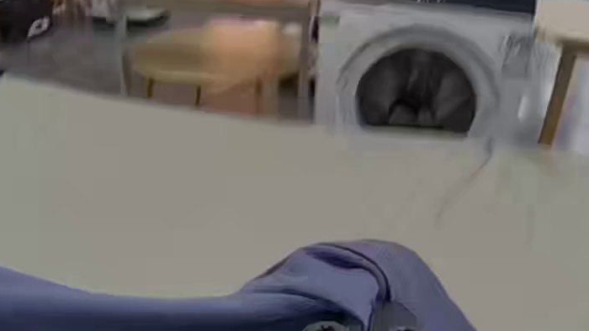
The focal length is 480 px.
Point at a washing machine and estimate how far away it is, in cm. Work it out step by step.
Position in the image: (426, 40)
Edges: (319, 34), (535, 50)
Size in pixels = sqrt((535 - 319)^2 + (50 - 34)^2) = 217 px
Physical size: about 58.5 cm
Distance = focal length * physical size / size in pixels = 480 * 58.5 / 217 = 129.4 cm
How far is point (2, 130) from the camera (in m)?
0.772
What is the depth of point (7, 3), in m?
2.922
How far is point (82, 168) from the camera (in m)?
0.699
